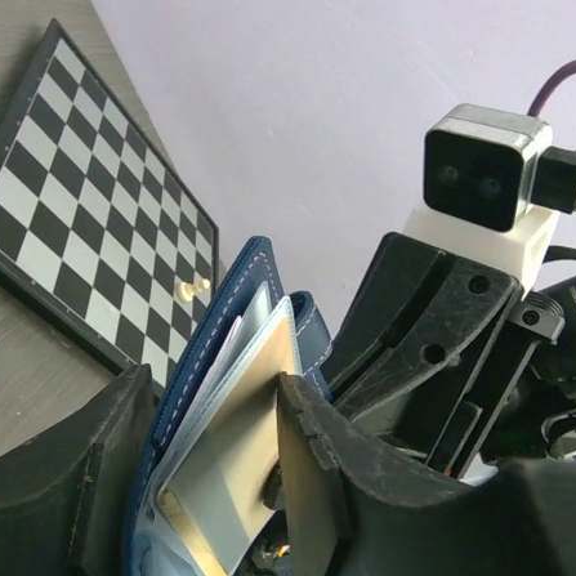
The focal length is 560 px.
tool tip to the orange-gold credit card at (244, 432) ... 0.017 metres.
